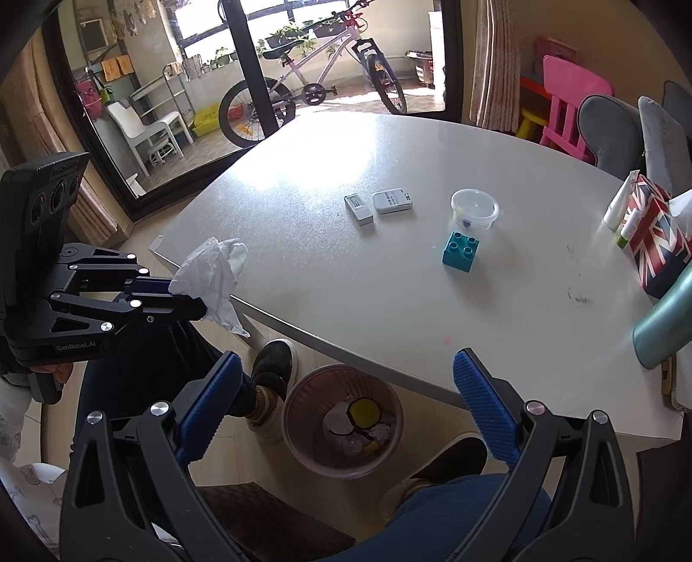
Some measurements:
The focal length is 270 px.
> Point to the round pinkish ribbed wastebasket. If it isn't there, say "none".
x=343, y=422
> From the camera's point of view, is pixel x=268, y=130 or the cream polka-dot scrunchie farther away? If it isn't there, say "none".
none
